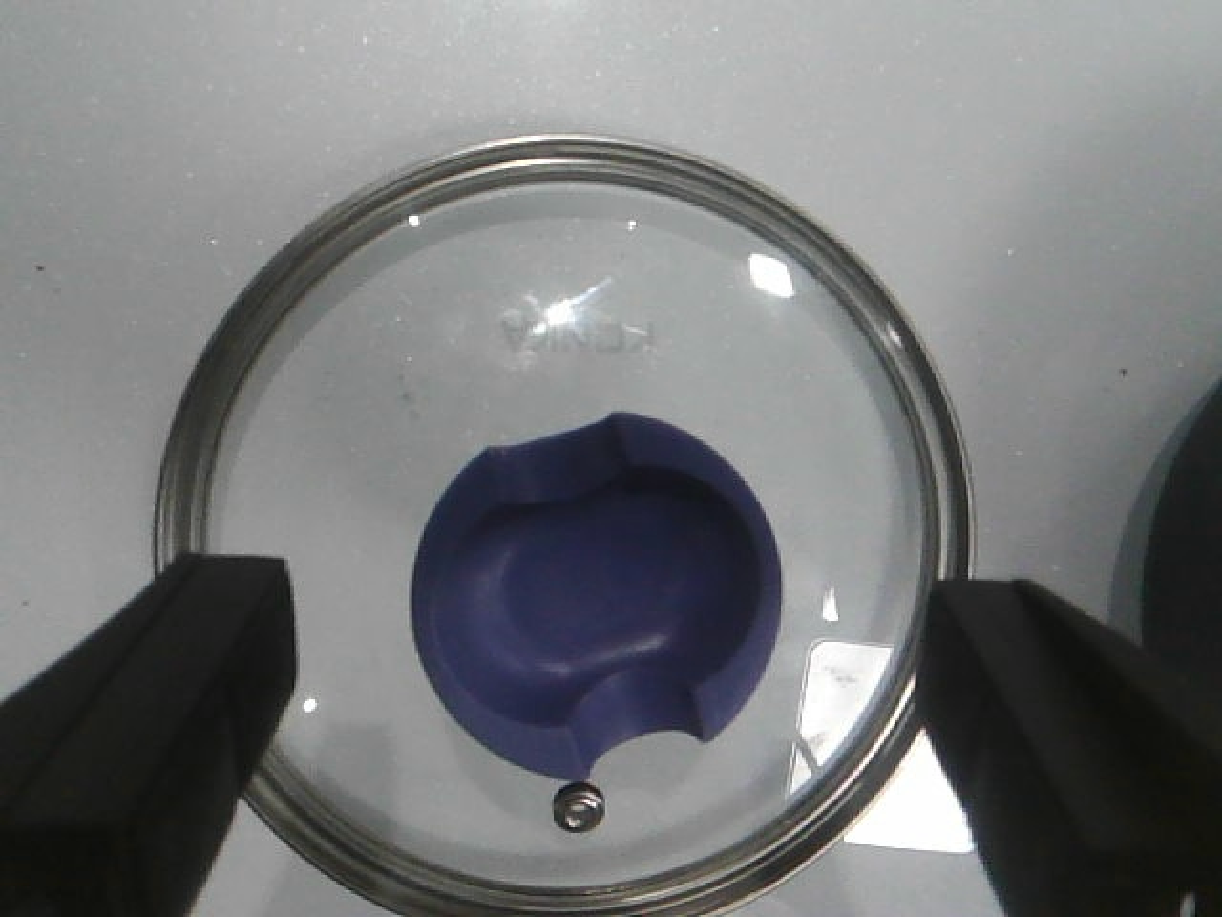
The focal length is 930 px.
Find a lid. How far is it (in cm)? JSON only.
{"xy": [566, 518], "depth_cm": 16.0}
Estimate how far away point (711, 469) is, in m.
0.157
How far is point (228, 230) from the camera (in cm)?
20.5
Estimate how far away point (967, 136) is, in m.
0.219
